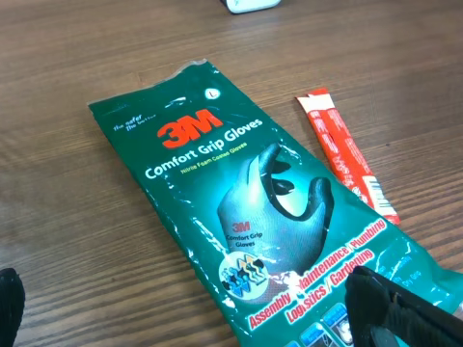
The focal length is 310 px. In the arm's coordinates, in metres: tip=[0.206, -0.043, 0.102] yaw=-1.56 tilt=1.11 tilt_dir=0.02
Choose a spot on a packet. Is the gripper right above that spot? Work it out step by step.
Packet: pixel (274, 230)
Going straight down, the gripper lands: below the image
Offset right in the image ≈ 0.059 m
Offset up in the image ≈ 0.069 m
Image right, in the arm's axes = (cos(yaw), sin(yaw)) = (cos(-1.56), sin(-1.56)) = (0.011, -1.000)
Image up, in the arm's axes = (-sin(yaw), cos(yaw)) = (1.000, 0.011)
Move = offset right × image right + offset up × image up = 0.059 × (0.011, -1.000) + 0.069 × (1.000, 0.011) = (0.070, -0.058) m
Goal = tip + move = (0.206, -0.043) + (0.070, -0.058) = (0.276, -0.101) m
Distance to move = √(0.070² + (-0.058)²) = 0.091 m
Lined up (within 0.02 m)? 0.091 ≥ 0.02, so no
